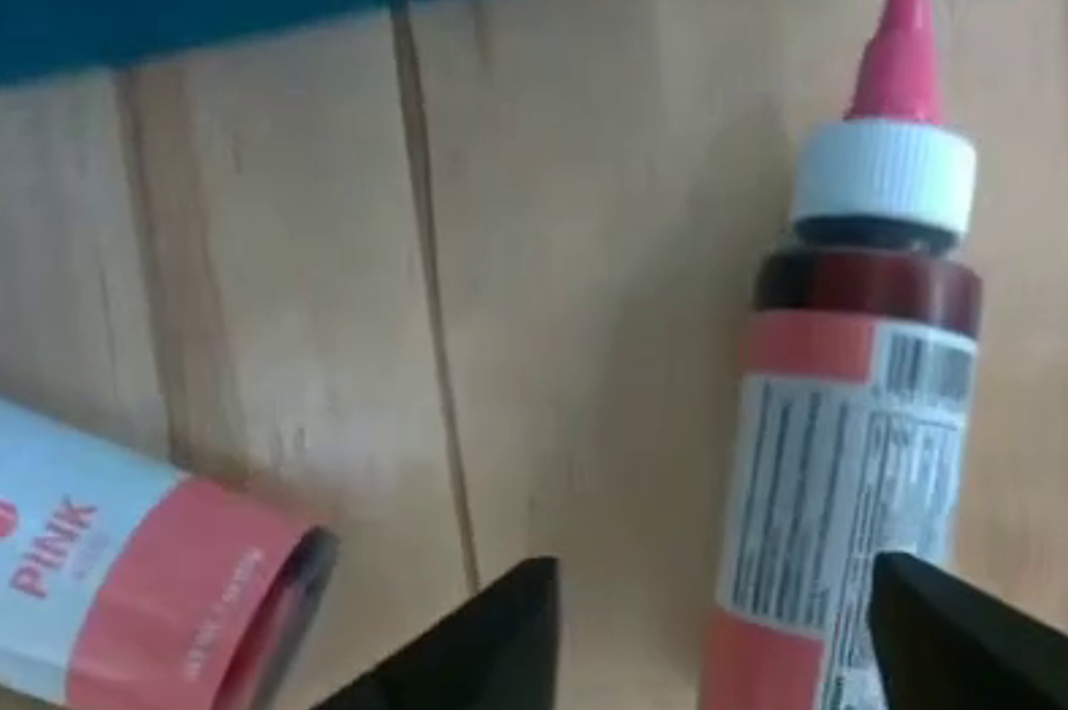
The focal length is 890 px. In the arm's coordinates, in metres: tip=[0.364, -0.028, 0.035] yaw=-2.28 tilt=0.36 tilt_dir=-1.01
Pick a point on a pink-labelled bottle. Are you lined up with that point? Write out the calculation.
Pink-labelled bottle: pixel (33, 548)
Going straight down, the gripper lands at: (704, 577)
Gap right in the image ≈ -0.085 m
Gap up in the image ≈ 0.007 m
Image right, in the arm's axes = (cos(yaw), sin(yaw)) = (cos(-2.28), sin(-2.28)) = (-0.651, -0.759)
Image up, in the arm's axes = (-sin(yaw), cos(yaw)) = (0.759, -0.651)
Move = gap right × image right + gap up × image up = -0.085 × (-0.651, -0.759) + 0.007 × (0.759, -0.651) = (0.061, 0.060) m
Goal = tip + move = (0.364, -0.028) + (0.061, 0.060) = (0.425, 0.032) m
Distance to move = √(0.061² + 0.060²) = 0.086 m
Lined up (within 0.02 m)? 0.086 ≥ 0.02, so no
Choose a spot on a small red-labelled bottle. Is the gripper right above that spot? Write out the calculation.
Small red-labelled bottle: pixel (833, 472)
Going straight down, the gripper lands at: (704, 577)
Gap right in the image ≈ 0.015 m
Gap up in the image ≈ 0.016 m
Image right, in the arm's axes = (cos(yaw), sin(yaw)) = (cos(-2.28), sin(-2.28)) = (-0.651, -0.759)
Image up, in the arm's axes = (-sin(yaw), cos(yaw)) = (0.759, -0.651)
Move = gap right × image right + gap up × image up = 0.015 × (-0.651, -0.759) + 0.016 × (0.759, -0.651) = (0.002, -0.022) m
Goal = tip + move = (0.364, -0.028) + (0.002, -0.022) = (0.366, -0.050) m
Distance to move = √(0.002² + (-0.022)²) = 0.022 m
Lined up (within 0.02 m)? 0.022 ≥ 0.02, so no
